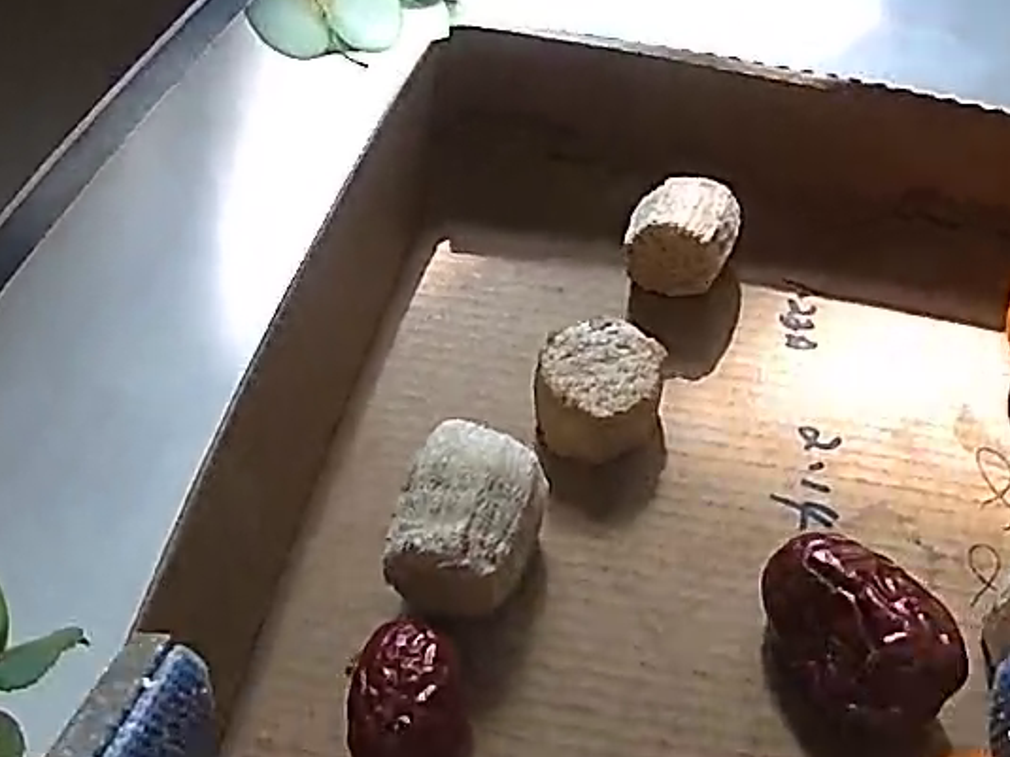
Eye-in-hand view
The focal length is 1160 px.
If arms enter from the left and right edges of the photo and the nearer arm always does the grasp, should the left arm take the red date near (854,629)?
No.
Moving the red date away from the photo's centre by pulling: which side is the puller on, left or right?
Right.
